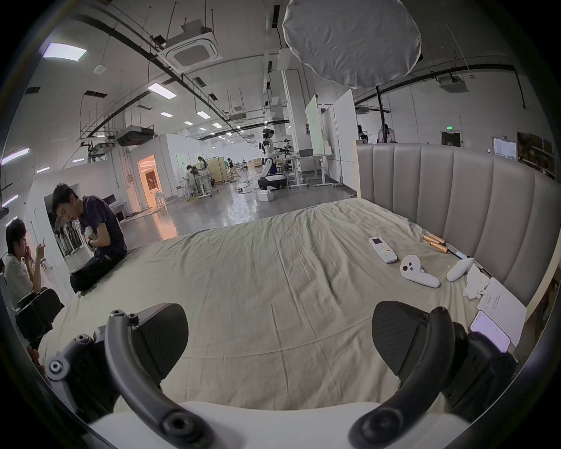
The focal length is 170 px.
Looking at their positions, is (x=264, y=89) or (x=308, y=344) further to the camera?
(x=264, y=89)

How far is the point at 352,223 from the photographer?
28.20 inches

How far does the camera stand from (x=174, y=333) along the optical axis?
6.6 cm

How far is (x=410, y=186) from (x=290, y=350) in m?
0.738

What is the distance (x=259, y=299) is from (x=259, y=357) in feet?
0.551

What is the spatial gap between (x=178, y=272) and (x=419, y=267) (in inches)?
32.37

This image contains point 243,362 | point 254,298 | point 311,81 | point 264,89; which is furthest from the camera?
point 264,89

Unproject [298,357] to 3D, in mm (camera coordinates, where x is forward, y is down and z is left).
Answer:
(253, 256, -35)

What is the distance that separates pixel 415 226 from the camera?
552 millimetres

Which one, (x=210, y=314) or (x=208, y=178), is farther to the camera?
(x=208, y=178)

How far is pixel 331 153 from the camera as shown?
332.5 centimetres

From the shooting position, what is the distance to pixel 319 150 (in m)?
3.601

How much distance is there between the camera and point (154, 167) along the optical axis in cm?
550.9

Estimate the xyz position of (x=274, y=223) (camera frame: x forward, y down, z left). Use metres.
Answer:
(0.867, -0.006, 0.031)

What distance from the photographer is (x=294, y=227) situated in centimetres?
78.8

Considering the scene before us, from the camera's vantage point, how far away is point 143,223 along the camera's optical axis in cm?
386.1

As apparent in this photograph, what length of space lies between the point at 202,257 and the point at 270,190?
3431 millimetres

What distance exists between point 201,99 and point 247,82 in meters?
2.093

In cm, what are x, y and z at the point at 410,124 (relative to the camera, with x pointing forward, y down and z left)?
(484.0, -433.4, -565.0)

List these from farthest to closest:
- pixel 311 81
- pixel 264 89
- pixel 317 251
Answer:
pixel 264 89 > pixel 311 81 > pixel 317 251

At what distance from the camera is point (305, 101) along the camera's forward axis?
4742mm

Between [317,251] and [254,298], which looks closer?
[254,298]

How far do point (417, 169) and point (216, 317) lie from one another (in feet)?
2.825
